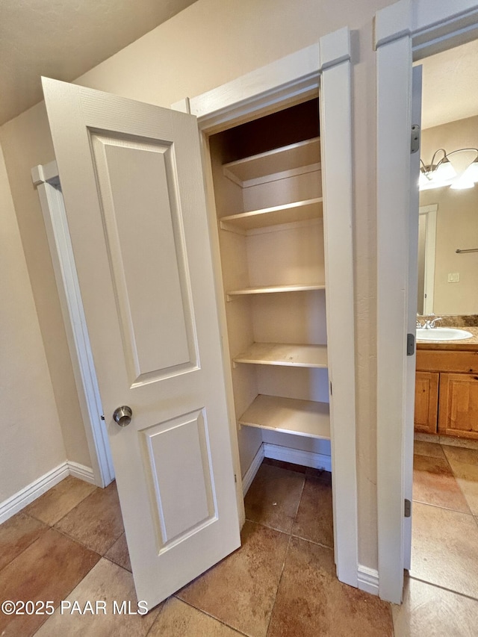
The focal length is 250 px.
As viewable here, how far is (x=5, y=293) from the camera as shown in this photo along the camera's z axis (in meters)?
1.67

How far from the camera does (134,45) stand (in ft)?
3.63

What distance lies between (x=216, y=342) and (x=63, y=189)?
2.57 feet

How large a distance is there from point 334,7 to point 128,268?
3.67 ft

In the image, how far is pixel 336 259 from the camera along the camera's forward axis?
3.06ft

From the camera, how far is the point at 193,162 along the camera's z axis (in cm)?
104

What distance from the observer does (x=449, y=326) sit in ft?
7.03

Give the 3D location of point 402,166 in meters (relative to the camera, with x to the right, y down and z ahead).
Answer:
(0.53, -0.49, 0.81)

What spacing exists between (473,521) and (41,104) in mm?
3367

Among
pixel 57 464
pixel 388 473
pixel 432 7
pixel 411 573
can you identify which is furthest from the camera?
pixel 57 464

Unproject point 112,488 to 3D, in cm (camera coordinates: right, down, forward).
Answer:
(-94, 126, 187)

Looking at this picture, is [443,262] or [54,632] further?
[443,262]

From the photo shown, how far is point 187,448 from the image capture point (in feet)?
3.71

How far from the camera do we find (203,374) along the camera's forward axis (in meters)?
1.13

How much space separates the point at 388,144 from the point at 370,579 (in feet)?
5.73

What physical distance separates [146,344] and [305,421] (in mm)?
1097

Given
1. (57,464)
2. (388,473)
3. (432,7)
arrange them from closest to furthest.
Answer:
(432,7)
(388,473)
(57,464)

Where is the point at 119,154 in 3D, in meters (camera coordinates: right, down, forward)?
(-0.43, -0.59, 0.91)

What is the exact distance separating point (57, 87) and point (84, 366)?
1.48m

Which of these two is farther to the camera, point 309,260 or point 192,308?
point 309,260

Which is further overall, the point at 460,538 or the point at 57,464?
the point at 57,464

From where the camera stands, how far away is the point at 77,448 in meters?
1.95

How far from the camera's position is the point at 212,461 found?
1202 millimetres
